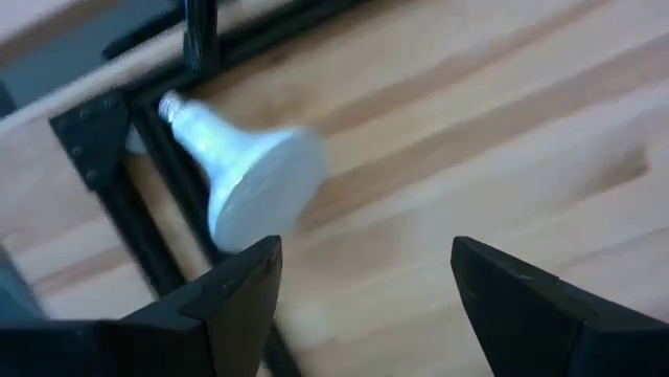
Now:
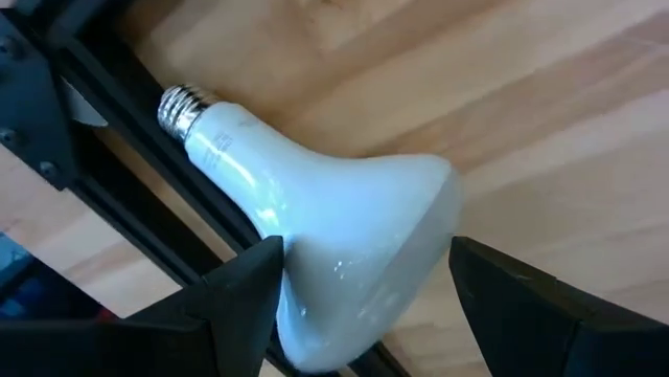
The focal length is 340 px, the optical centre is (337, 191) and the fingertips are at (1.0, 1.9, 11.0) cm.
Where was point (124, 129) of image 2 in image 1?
[157, 155]
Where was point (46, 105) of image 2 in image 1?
[113, 135]
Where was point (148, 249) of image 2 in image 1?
[136, 254]
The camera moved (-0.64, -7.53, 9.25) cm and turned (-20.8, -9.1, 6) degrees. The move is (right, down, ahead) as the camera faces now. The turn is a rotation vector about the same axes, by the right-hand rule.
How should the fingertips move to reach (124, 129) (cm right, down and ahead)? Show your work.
Same point in image 1: (157, 155)
Lens distortion: small
With the camera's turn undone = (157, 155) rotated by (20.8, 9.1, -6) degrees = (199, 45)
Parallax in y = 45 - 129 = -84 px
Pixels from centre = 45 - 191 = -146 px
Depth = (focal length · move down - pixels from centre · move ahead) / parallax = (340 · (-7.53) - (-146) · 9.25) / (-84) = (-2560.2 - (-1350.5)) / (-84) = -1209.7 / (-84) = 14.4 cm
Right of the camera = (x - centre x) · depth / focal length = (124 - 337) · 14.4 / 340 = -9.0 cm
Down from the camera = (y - centre y) · depth / focal length = (129 - 191) · 14.4 / 340 = -2.6 cm
From the fingertips = (right, down, depth) - fingertips = (-9.0, -2.6, 14.4) - (1.0, 1.9, 11.0) = (-10.0, -4.5, 3.4) cm
Between the fingers? no
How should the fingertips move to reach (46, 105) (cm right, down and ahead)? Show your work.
Same point in image 1: (113, 135)
Lens distortion: small
With the camera's turn undone = (113, 135) rotated by (20.8, 9.1, -6) degrees = (152, 29)
Parallax in x = 152 - 46 = 106 px
Pixels from centre = 152 - 337 = -185 px
Depth = (focal length · move right - pixels from centre · move ahead) / parallax = (340 · (-0.64) - (-185) · 9.25) / 106 = (-217.6 - (-1711.25)) / 106 = 1493.65 / 106 = 14.1 cm
Right of the camera ≈ -12.3 cm
Down from the camera ≈ -3.6 cm
From the fingertips = (right, down, depth) - fingertips = (-12.3, -3.6, 14.1) - (1.0, 1.9, 11.0) = (-13.3, -5.5, 3.1) cm
Between the fingers? no
